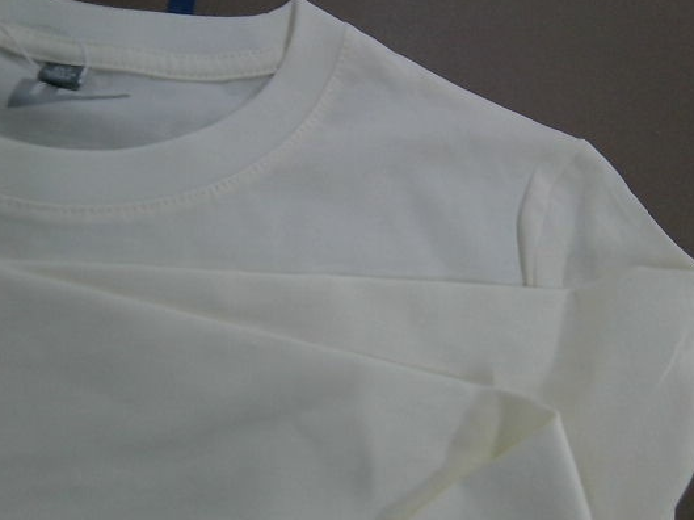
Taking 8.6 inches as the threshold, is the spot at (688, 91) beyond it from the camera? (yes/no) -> yes
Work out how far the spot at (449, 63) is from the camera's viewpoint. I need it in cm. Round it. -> 27 centimetres
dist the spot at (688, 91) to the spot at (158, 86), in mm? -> 257 millimetres
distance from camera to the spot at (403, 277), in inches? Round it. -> 9 inches
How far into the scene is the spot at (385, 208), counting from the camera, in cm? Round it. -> 24 centimetres
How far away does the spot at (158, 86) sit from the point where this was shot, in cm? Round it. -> 22 centimetres
